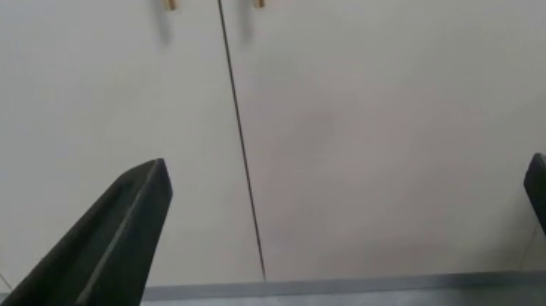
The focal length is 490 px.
Which is closer: the spot at pixel (240,281), the spot at pixel (228,119)? Reply in plain English.

The spot at pixel (228,119) is the nearer one.

15 inches — is the cabinet doors at (406,98) closer than that to the camera? (yes/no)

No.

what is distance between the cabinet doors at (406,98) and the spot at pixel (508,48)
Reply in plain English.

Close to 4.6 inches.

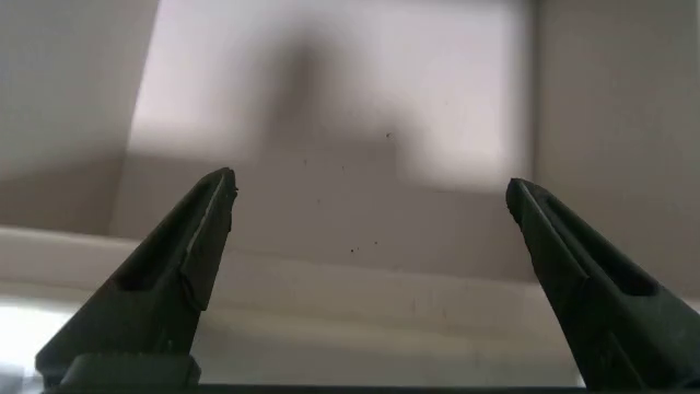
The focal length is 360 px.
8 inches — is the drawer at (350,142) closer than that to the camera? (yes/no)

No.

what is distance between the spot at pixel (442,163) and the spot at pixel (140,81)
Reply in plain English.

Close to 9.7 inches.

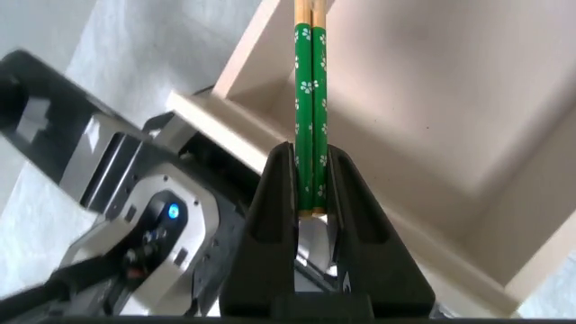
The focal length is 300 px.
20 inches — is the spot at pixel (437,43) closer than that to the camera? (yes/no)

Yes.

what is distance between the spot at pixel (100,73) and the spot at pixel (474,62)
Reply in plain English.

Close to 45.1 inches.

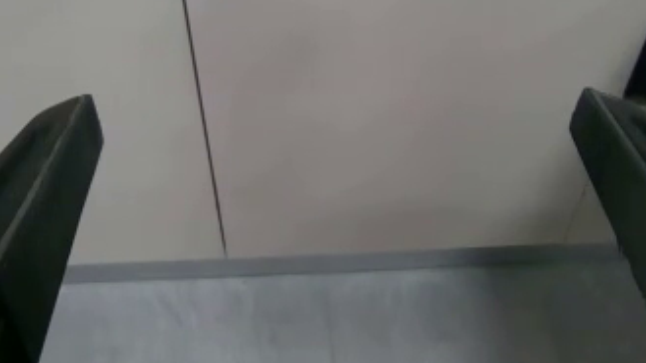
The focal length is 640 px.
61 inches — is the spot at pixel (291,289) closer than that to the camera? (yes/no)

Yes.

what is distance between the spot at pixel (446,191) and the spot at pixel (118,183)
Reply in plain English.

Close to 13.8 inches.

